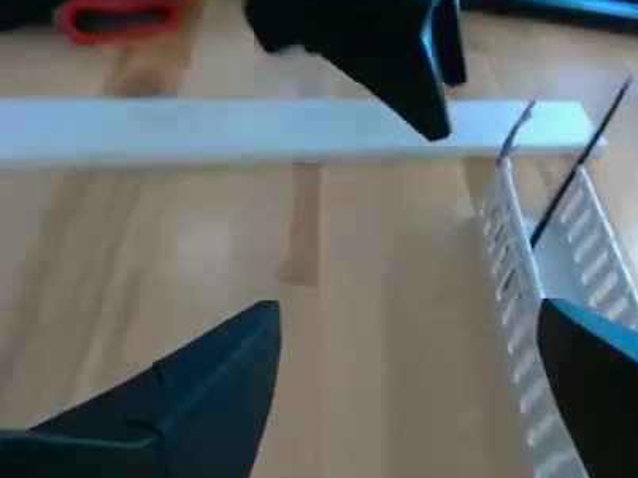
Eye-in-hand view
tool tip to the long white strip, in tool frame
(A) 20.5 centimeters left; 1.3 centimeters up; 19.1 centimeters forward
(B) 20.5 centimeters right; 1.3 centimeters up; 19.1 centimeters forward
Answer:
(A)
